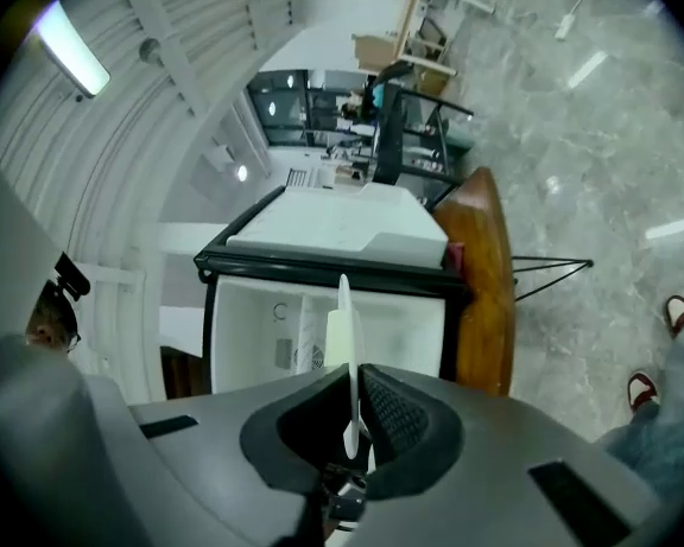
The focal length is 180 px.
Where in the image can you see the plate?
(354, 379)

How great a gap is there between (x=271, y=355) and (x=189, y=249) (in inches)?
71.11

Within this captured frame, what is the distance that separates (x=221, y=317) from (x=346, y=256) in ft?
1.137

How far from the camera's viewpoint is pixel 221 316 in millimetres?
399

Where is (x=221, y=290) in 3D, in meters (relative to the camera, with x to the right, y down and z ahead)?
(-0.292, 0.039, 0.389)

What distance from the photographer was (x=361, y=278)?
0.348 meters

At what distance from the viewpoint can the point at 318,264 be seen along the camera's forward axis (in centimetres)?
34.3

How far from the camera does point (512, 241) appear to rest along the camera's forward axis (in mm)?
1134

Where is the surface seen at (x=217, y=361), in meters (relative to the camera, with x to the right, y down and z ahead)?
(-0.322, 0.222, 0.381)

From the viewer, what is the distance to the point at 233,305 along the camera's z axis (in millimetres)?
439

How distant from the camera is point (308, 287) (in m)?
0.381

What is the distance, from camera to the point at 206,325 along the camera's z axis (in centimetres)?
37.6

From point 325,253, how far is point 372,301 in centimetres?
14.6

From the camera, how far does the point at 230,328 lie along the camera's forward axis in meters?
0.432

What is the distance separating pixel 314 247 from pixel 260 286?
152 millimetres
